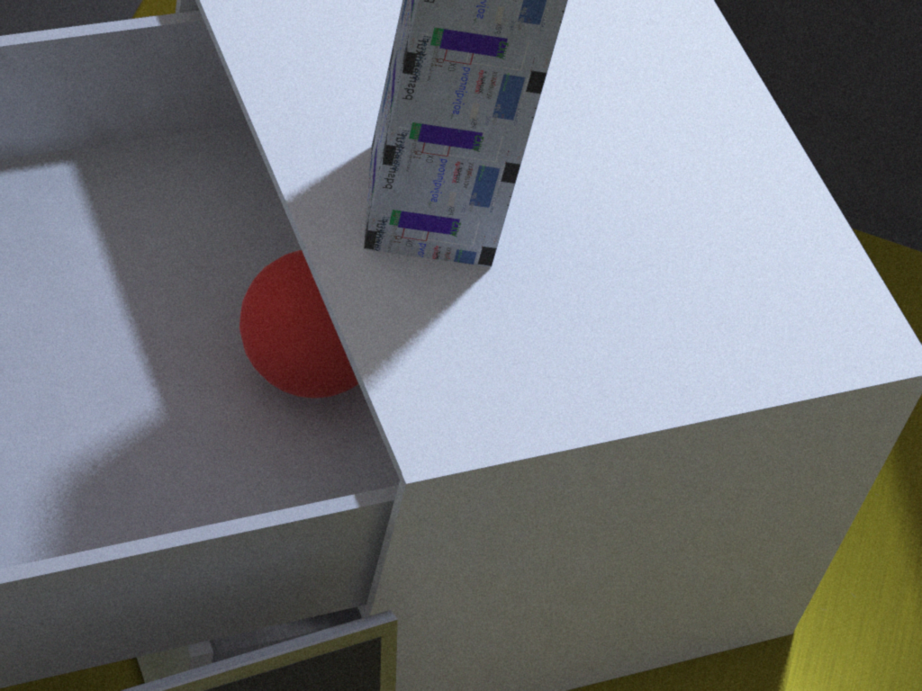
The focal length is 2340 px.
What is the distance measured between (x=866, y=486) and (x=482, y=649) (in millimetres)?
233

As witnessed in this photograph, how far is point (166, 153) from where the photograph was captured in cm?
139.7

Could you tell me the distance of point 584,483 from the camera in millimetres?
1185

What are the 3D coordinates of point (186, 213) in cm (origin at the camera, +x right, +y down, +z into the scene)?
(-16.1, -7.7, 137.0)

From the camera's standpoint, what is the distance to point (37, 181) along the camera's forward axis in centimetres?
136.6

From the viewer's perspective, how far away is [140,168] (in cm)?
138.6

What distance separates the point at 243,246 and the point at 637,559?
11.68 inches

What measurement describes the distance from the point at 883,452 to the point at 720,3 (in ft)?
2.219

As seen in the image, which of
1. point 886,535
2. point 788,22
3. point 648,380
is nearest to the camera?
point 648,380

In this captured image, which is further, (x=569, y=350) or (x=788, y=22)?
(x=788, y=22)

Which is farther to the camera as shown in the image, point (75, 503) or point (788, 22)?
point (788, 22)

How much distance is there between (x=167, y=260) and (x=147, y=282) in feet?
0.068

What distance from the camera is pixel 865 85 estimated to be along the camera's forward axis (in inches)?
74.27

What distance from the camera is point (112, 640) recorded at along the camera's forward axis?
1.160 m

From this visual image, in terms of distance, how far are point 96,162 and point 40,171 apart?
3.4 centimetres

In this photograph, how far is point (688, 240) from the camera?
1257 millimetres

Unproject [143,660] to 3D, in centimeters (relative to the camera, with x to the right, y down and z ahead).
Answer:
(-17.8, 17.7, 130.9)

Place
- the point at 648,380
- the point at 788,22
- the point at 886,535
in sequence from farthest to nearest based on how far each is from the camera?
the point at 788,22, the point at 886,535, the point at 648,380

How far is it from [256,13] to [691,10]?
25.9cm

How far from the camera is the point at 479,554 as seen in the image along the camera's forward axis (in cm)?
120.4

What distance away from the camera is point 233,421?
128.2 cm

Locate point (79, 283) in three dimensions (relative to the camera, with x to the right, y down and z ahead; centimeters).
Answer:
(-21.6, -3.5, 132.3)
